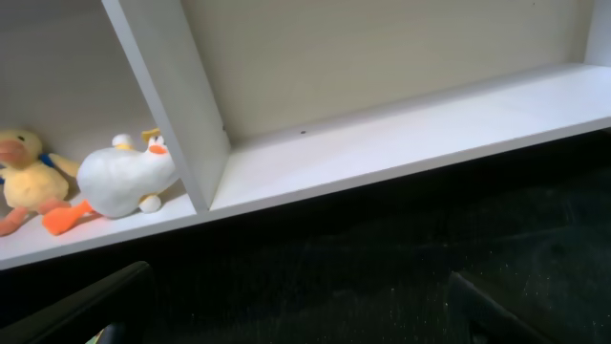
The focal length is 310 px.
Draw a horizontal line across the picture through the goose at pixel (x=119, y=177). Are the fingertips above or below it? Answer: Below.
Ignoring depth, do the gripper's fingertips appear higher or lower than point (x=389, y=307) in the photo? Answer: Higher.
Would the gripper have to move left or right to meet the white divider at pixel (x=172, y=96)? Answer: Left.
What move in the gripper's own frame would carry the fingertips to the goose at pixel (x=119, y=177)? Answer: 0.194 m to the left; 0.080 m down; 0.204 m forward.
